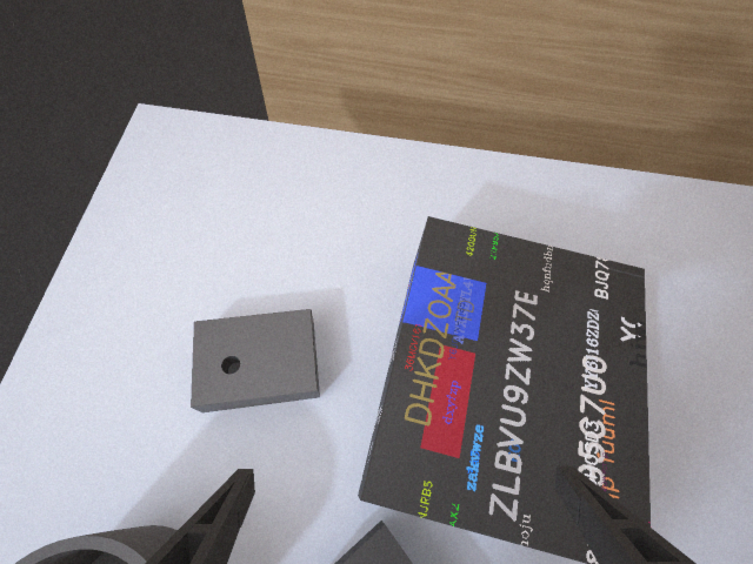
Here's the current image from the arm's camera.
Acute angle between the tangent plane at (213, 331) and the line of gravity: 90 degrees
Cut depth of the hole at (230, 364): 1.5 cm
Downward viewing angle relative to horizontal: 65 degrees
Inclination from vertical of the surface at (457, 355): 90 degrees
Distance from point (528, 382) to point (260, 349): 15.3 cm
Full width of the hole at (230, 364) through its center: 1.1 cm
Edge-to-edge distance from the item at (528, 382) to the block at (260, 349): 3.7 cm
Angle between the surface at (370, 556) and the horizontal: 0 degrees
